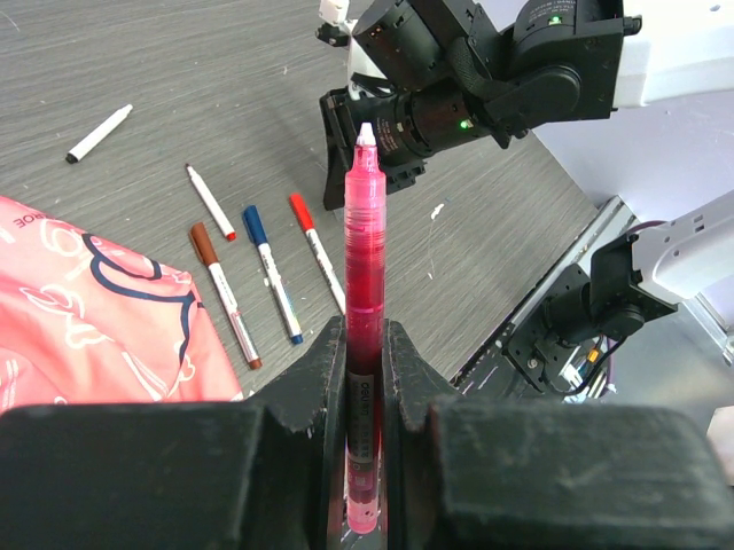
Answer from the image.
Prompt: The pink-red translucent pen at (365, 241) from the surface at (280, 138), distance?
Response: 42.5 cm

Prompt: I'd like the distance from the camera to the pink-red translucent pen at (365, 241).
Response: 10.4 cm

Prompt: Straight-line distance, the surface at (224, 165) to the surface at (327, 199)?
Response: 10.8 cm

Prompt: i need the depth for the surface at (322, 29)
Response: 38.4 cm

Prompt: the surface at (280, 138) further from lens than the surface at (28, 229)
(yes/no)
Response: Yes

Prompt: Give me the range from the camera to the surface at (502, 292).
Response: 54.9 cm

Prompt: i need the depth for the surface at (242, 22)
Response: 53.4 cm

